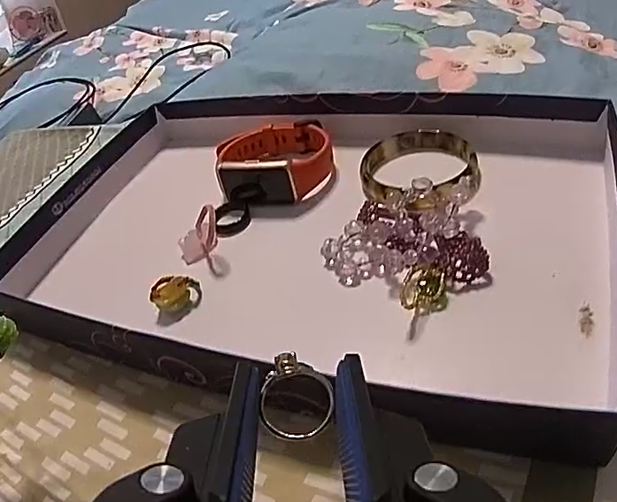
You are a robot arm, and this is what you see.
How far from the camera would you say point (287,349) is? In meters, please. 0.212
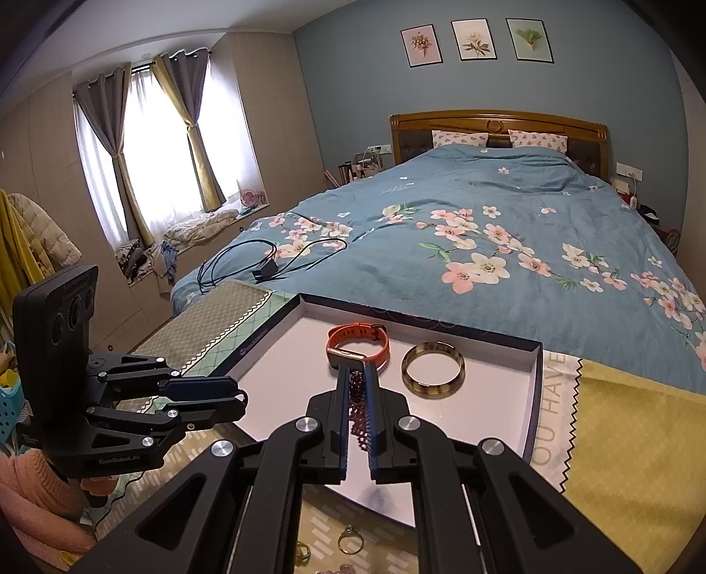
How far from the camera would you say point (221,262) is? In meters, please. 0.886
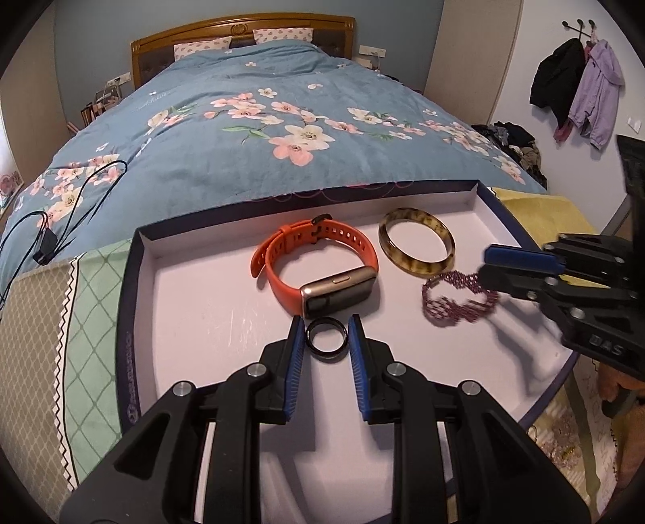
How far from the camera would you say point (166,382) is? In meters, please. 0.101
